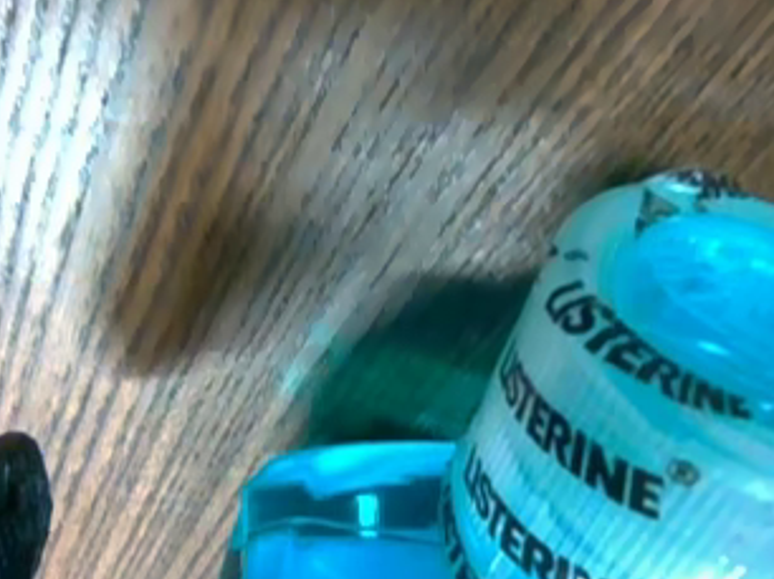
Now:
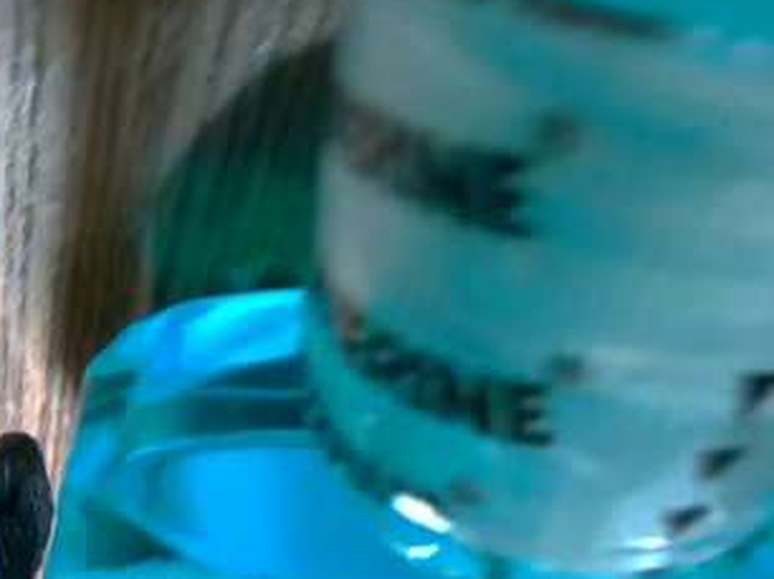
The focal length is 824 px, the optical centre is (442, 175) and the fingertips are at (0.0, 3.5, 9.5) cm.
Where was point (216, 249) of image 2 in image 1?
[340, 394]
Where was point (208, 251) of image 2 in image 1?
[334, 395]
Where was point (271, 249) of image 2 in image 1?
[386, 398]
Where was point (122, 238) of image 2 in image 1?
[266, 379]
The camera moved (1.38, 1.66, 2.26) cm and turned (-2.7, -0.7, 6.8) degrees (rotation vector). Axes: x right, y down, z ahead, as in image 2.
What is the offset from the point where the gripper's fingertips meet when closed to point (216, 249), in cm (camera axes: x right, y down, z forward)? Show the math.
Same point in image 1: (340, 394)
Lens distortion: small
With the camera's turn undone = (340, 394) rotated by (2.7, 0.7, -6.8) degrees = (375, 363)
Shift in x = 375 - 216 = 159 px
Pixels from centre = 375 - 442 = -67 px
Depth = (focal length · move right - pixels from centre · move ahead) / shift = (824 · 1.38 - (-67) · 2.26) / 159 = (1137.12 - (-151.42)) / 159 = 1288.54 / 159 = 8.1 cm
Right of the camera = (x - centre x) · depth / focal length = (216 - 442) · 8.1 / 824 = -2.2 cm
Down from the camera = (y - centre y) · depth / focal length = (249 - 175) · 8.1 / 824 = 0.7 cm
From the fingertips = (right, down, depth) - fingertips = (-2.2, 0.7, 8.1) - (0.0, 3.5, 9.5) = (-2.2, -2.8, -1.4) cm
If I closed now, would that point be between the fingertips? no
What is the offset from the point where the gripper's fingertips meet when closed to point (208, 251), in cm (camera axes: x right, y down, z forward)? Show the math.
Same point in image 1: (334, 395)
Lens distortion: small
With the camera's turn undone = (334, 395) rotated by (2.7, 0.7, -6.8) degrees = (370, 364)
Shift in x = 370 - 208 = 162 px
Pixels from centre = 370 - 442 = -72 px
Depth = (focal length · move right - pixels from centre · move ahead) / shift = (824 · 1.38 - (-72) · 2.26) / 162 = (1137.12 - (-162.72)) / 162 = 1299.84 / 162 = 8.0 cm
Right of the camera = (x - centre x) · depth / focal length = (208 - 442) · 8.0 / 824 = -2.3 cm
Down from the camera = (y - centre y) · depth / focal length = (251 - 175) · 8.0 / 824 = 0.7 cm
From the fingertips = (right, down, depth) - fingertips = (-2.3, 0.7, 8.0) - (0.0, 3.5, 9.5) = (-2.3, -2.8, -1.5) cm
If I closed now, would that point be between the fingertips? no
